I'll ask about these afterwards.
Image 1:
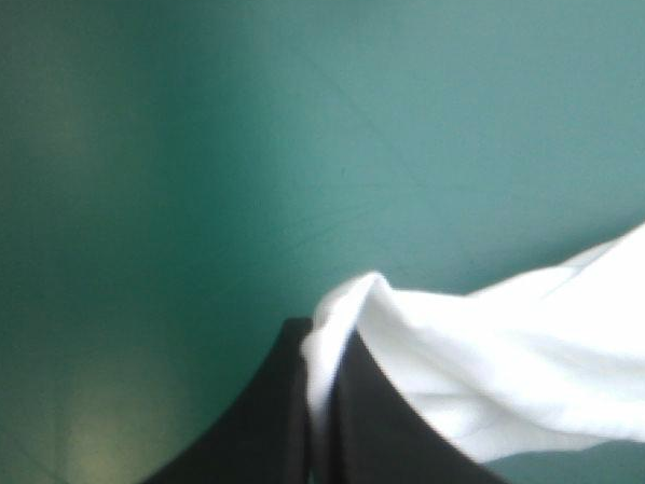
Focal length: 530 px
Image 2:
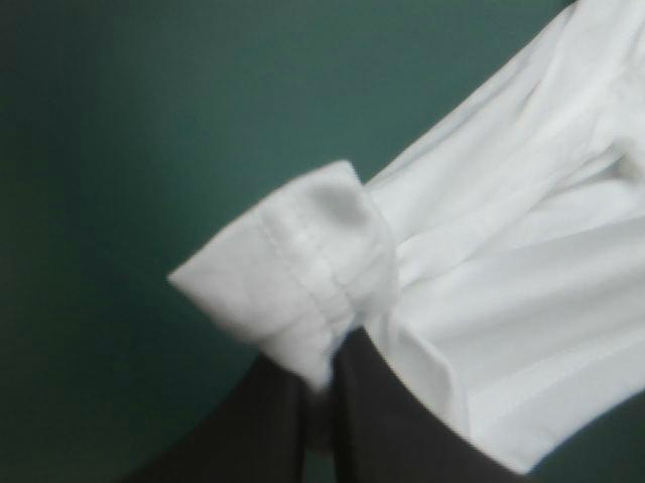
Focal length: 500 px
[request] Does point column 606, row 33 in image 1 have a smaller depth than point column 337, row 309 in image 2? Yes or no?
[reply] No.
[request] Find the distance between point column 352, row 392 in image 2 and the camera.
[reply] 82 mm.
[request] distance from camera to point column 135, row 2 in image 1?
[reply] 360 mm.
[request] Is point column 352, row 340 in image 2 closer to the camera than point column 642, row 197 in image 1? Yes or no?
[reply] Yes.
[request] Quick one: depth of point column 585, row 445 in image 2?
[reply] 302 mm.
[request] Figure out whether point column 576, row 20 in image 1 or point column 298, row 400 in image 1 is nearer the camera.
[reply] Point column 298, row 400 in image 1.
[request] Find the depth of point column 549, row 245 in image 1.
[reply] 339 mm.
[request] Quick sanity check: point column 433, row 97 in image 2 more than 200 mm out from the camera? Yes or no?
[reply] Yes.
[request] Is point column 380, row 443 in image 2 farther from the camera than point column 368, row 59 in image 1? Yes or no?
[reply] No.
